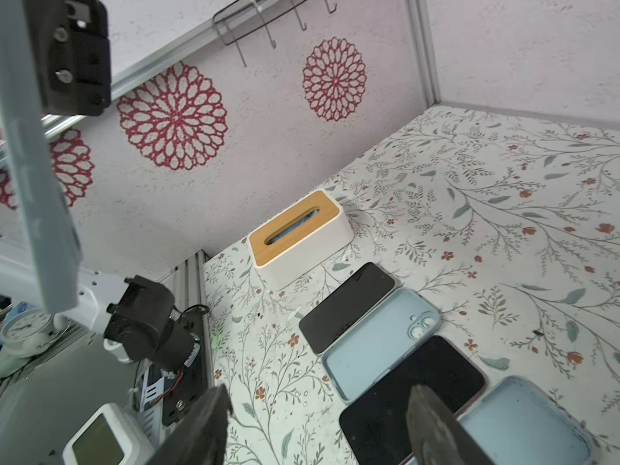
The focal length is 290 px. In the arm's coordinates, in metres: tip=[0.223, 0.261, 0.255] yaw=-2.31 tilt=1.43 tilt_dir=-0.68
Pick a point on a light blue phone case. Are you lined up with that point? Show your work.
Light blue phone case: at (535, 443)
Going straight down, the gripper lands: below the picture
Gap right in the picture ≈ 0.093 m
Gap up in the picture ≈ 0.060 m
Picture right, in the arm's axes = (cos(yaw), sin(yaw)) = (cos(-2.31), sin(-2.31)) = (-0.674, -0.739)
Picture up, in the arm's axes = (-sin(yaw), cos(yaw)) = (0.739, -0.674)
Move = gap right × picture right + gap up × picture up = 0.093 × (-0.674, -0.739) + 0.060 × (0.739, -0.674) = (-0.018, -0.109) m
New position = tip + move = (0.223, 0.261) + (-0.018, -0.109) = (0.205, 0.152) m
Length of the move = √((-0.018)² + (-0.109)²) = 0.110 m
Lined up (within 0.02 m)? 0.110 ≥ 0.02, so no
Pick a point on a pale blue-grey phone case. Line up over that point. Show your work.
Pale blue-grey phone case: at (394, 328)
Going straight down, the gripper lands: below the picture
Gap right in the picture ≈ 0.002 m
Gap up in the picture ≈ 0.197 m
Picture right, in the arm's axes = (cos(yaw), sin(yaw)) = (cos(-2.31), sin(-2.31)) = (-0.674, -0.739)
Picture up, in the arm's axes = (-sin(yaw), cos(yaw)) = (0.739, -0.674)
Move = gap right × picture right + gap up × picture up = 0.002 × (-0.674, -0.739) + 0.197 × (0.739, -0.674) = (0.144, -0.134) m
New position = tip + move = (0.223, 0.261) + (0.144, -0.134) = (0.367, 0.127) m
Length of the move = √(0.144² + (-0.134)²) = 0.197 m
Lined up before moving (within 0.02 m)? 0.197 ≥ 0.02, so no
